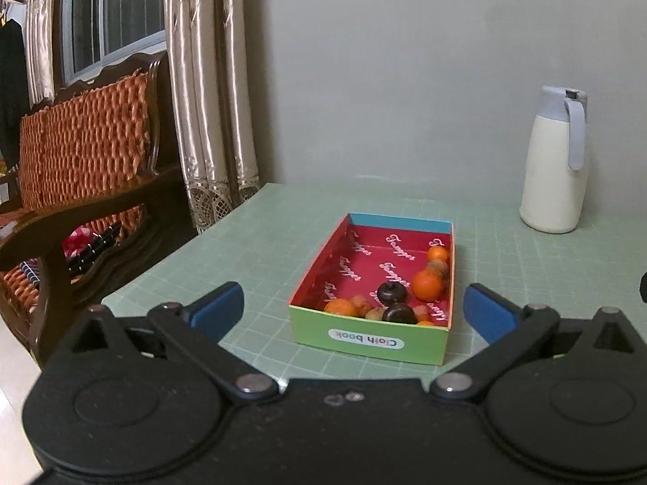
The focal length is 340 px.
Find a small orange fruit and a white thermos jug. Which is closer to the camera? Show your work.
Small orange fruit: pixel (337, 304), depth ≈ 36.2 cm
White thermos jug: pixel (554, 187), depth ≈ 52.1 cm
Compare the depths: 36.2 < 52.1
Closer: small orange fruit
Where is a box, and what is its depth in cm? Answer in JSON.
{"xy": [370, 250], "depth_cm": 52.9}
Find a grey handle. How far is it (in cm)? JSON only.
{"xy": [577, 119], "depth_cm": 44.2}
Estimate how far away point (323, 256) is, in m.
0.429
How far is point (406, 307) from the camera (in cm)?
35.2
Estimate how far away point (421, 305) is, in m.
0.407
